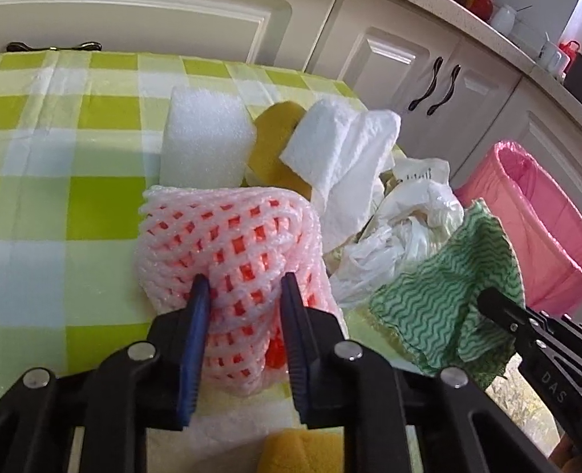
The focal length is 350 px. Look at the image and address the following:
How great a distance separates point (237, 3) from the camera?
0.372 meters

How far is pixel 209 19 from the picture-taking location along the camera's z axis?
374 mm

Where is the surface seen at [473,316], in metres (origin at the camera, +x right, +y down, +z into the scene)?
(0.129, 0.058, 0.221)

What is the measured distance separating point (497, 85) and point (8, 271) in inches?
36.62

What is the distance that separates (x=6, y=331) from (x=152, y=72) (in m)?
0.307

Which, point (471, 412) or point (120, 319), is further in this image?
point (120, 319)

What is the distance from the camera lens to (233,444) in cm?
15.6

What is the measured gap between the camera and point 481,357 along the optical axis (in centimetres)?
21.5

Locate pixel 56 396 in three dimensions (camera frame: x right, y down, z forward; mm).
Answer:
(-50, 38, 59)

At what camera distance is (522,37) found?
0.794 m

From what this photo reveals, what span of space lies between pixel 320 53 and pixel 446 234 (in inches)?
14.35

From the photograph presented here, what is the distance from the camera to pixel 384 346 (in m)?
0.230

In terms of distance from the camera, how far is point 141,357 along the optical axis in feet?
0.237

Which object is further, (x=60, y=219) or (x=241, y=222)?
(x=60, y=219)

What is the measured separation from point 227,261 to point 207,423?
99mm

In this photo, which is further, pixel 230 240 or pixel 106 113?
pixel 106 113

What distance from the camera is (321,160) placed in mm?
179

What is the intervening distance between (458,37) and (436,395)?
0.674m

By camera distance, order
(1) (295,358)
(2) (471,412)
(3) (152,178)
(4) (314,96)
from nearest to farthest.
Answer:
(2) (471,412) < (1) (295,358) < (3) (152,178) < (4) (314,96)

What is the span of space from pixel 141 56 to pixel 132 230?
260mm

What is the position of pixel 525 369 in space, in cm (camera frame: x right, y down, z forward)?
(12.7, 7.4, 14.8)

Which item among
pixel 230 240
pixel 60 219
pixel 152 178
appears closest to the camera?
pixel 230 240

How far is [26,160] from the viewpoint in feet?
0.664
